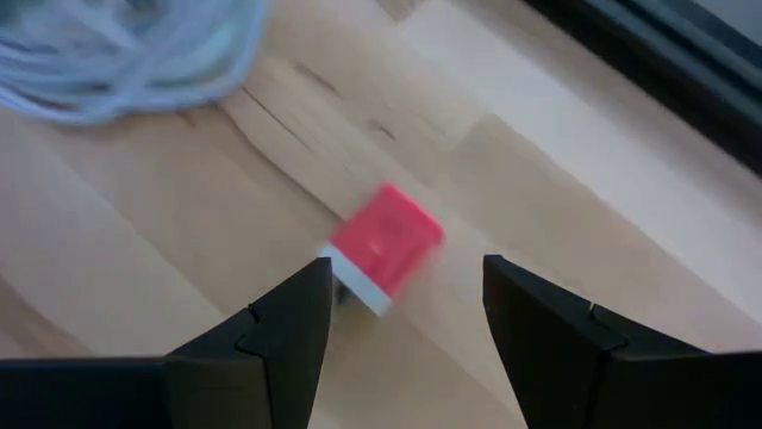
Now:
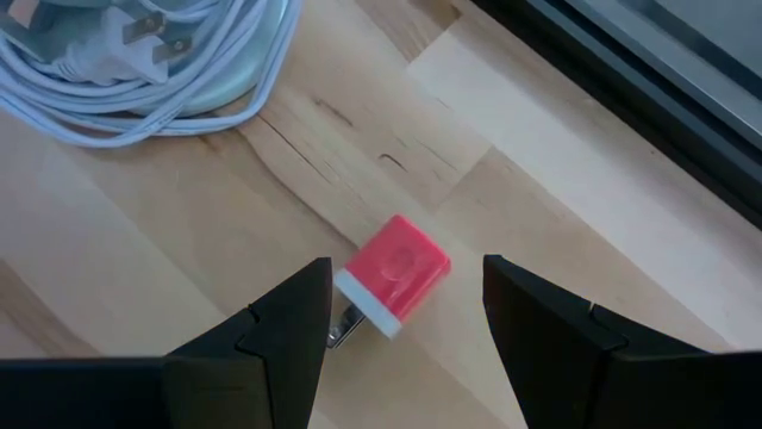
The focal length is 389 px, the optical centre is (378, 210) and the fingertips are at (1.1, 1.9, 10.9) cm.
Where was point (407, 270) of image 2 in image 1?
[398, 244]
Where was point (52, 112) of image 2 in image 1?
[13, 85]
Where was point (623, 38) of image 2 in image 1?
out of view
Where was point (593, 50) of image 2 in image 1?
[603, 10]
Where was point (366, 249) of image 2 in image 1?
[353, 222]
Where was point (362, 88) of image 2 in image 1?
[348, 54]
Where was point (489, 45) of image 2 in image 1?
[482, 4]
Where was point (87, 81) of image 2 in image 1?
[45, 46]
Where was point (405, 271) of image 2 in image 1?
[396, 246]
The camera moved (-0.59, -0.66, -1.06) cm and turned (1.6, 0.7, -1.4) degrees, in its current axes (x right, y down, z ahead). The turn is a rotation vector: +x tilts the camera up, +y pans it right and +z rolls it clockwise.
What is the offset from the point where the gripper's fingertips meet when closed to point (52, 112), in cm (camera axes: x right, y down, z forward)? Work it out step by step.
In image 1: (13, 85)
Lens distortion: small
Corrected for the turn = (13, 85) rotated by (-1.6, -0.7, 1.4) degrees = (10, 87)
Parallax in x = 10 - 52 = -42 px
Pixels from centre = 10 - 378 = -368 px
Depth = (focal length * move right - pixels from centre * move ahead) / parallax = (389 * (-0.59) - (-368) * (-1.06)) / (-42) = (-229.51 - 390.08) / (-42) = -619.59 / (-42) = 14.8 cm
Right of the camera ≈ -12.6 cm
Down from the camera ≈ -3.8 cm
Offset = (right, down, depth) - fingertips = (-12.6, -3.8, 14.8) - (1.1, 1.9, 10.9) = (-13.7, -5.7, 3.9) cm
Is that point where the fingertips would close? no
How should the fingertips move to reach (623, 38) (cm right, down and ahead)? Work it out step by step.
In image 1: out of view, so can't triangulate
Depth by eye ≈ 16.4 cm
Right of the camera ≈ 10.5 cm
Down from the camera ≈ -7.4 cm
Offset = (right, down, depth) - fingertips = (10.5, -7.4, 16.4) - (1.1, 1.9, 10.9) = (9.4, -9.3, 5.5) cm
Is that point where the fingertips would close? no
